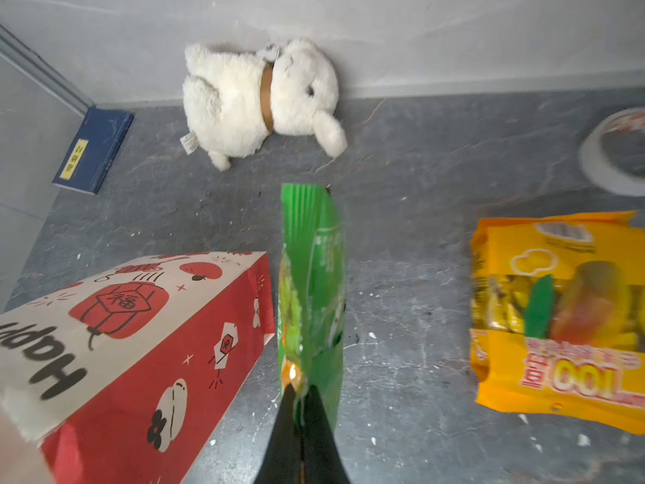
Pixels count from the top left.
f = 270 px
**Along the viewing direction, how far away is the spot at pixel (175, 23)? Roughly is fine.**
About 0.42m.

**Range to the spot at pixel (52, 418)? Roughly is fine.**
About 0.11m.

**Report the depth value at the spot at pixel (596, 419). Roughly is fine.**
About 0.27m.

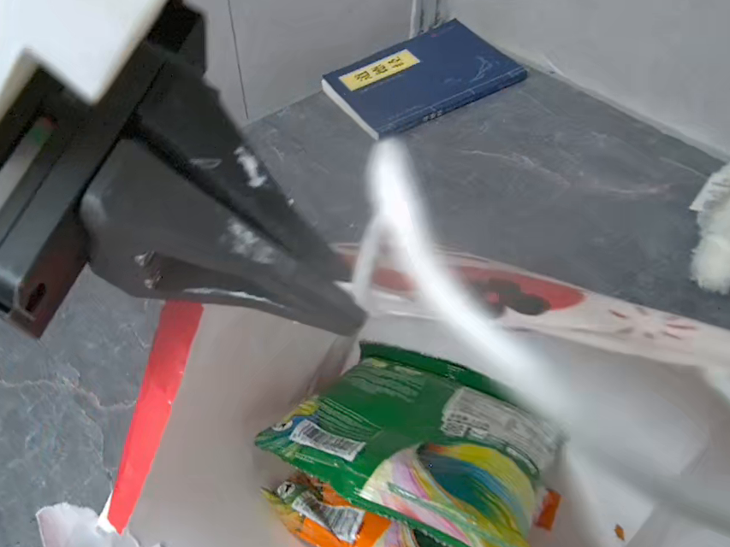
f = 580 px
**Along the viewing direction, how far away is the spot at pixel (413, 73)? Roughly is fine.**
About 0.70m.

**Range to the spot at pixel (304, 251)? Roughly is fine.**
About 0.15m.

**Report the depth value at the spot at pixel (644, 195). Roughly is fine.**
About 0.56m.

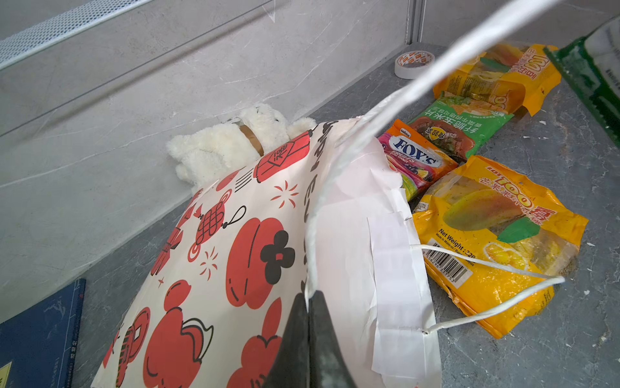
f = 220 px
**Along the viewing direction, how far away is the spot at pixel (158, 318)? Roughly is fine.**
About 0.17m.

**Range to the spot at pixel (256, 230)? Roughly is fine.**
About 0.15m.

**Report the depth value at the spot at pixel (200, 114). Roughly is fine.**
About 0.43m.

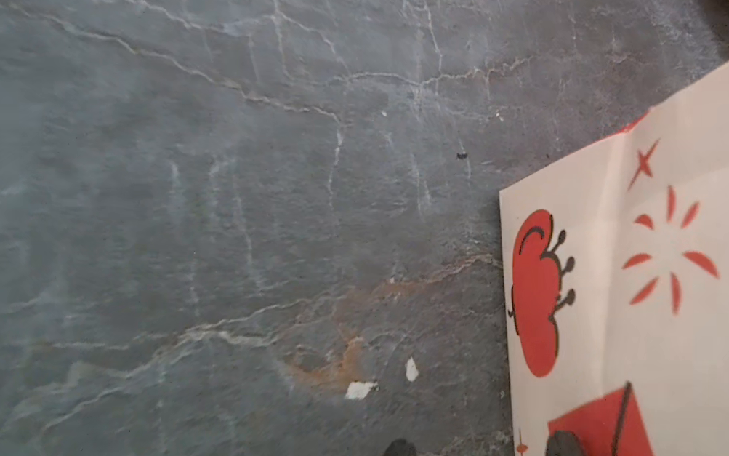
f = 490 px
**Along the viewing direction, how far away is the spot at pixel (65, 255)? Roughly is fine.**
About 0.12m.

**Range to the spot at pixel (138, 354)? Roughly is fine.**
About 0.12m.

**Report the depth value at the spot at pixel (291, 225). Roughly is fine.**
About 0.13m.

